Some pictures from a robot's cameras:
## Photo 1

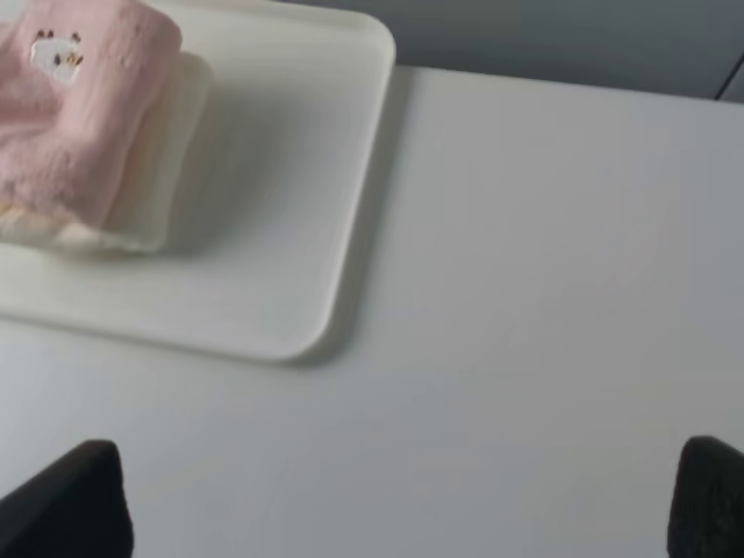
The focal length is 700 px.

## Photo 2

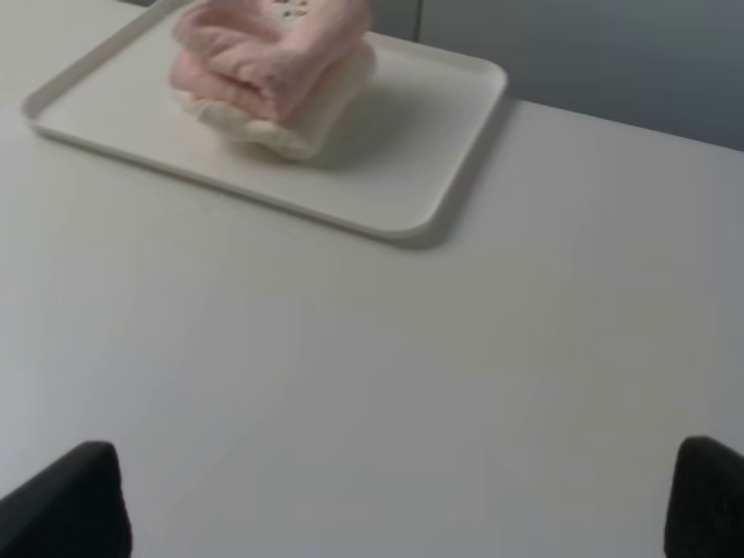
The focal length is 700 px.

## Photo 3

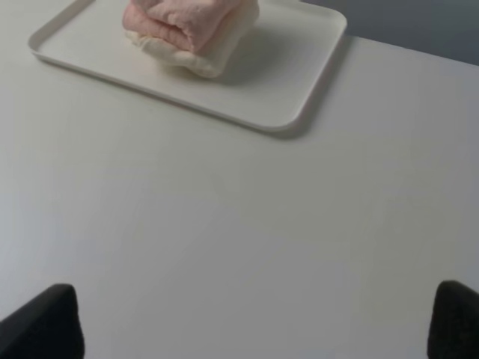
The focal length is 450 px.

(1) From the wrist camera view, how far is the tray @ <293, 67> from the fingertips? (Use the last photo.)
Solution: 17.7 inches
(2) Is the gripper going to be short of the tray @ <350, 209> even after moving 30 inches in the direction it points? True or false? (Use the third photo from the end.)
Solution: False
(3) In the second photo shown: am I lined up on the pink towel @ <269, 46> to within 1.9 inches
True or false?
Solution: False
